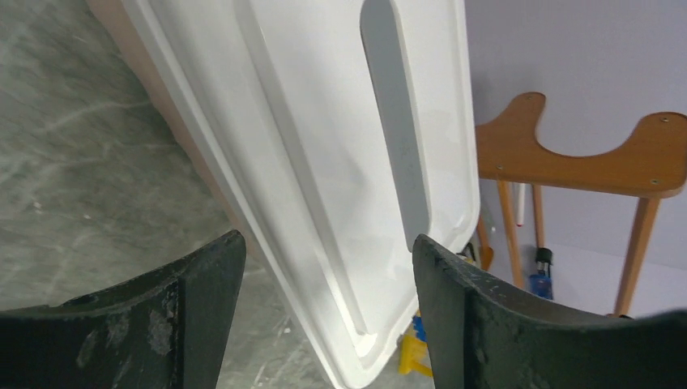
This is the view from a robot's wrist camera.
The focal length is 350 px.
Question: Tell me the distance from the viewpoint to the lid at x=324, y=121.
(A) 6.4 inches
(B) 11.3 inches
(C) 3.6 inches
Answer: A

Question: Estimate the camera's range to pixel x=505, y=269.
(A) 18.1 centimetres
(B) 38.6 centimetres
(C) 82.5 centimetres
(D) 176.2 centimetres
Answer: C

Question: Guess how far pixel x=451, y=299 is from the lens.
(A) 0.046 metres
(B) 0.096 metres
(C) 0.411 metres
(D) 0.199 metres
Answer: B

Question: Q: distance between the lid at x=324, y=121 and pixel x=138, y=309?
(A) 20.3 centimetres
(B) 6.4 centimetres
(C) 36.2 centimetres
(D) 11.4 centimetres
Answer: D

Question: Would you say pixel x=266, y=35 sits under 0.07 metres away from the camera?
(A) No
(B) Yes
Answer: A

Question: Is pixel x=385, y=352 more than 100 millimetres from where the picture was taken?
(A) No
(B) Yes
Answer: B

